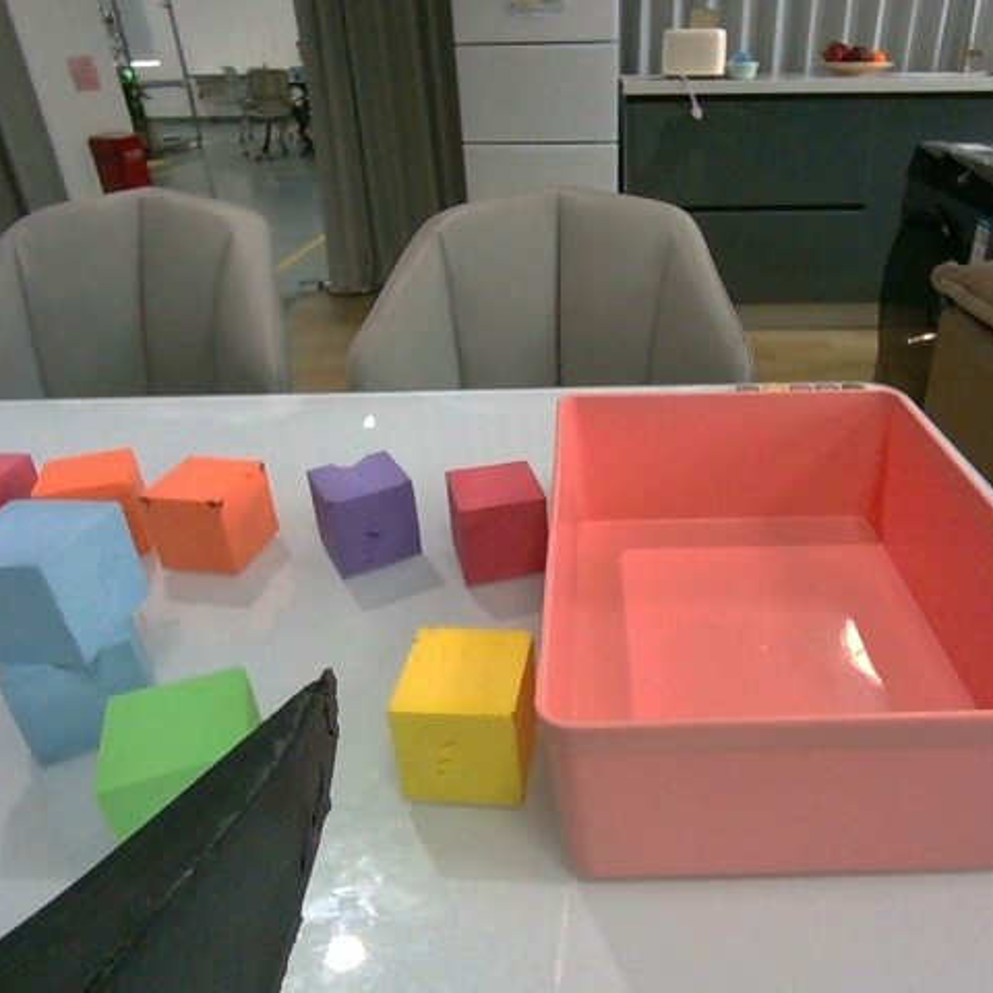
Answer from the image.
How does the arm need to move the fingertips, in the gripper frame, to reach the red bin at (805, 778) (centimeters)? 8.4cm right / 19.2cm down / 15.7cm forward
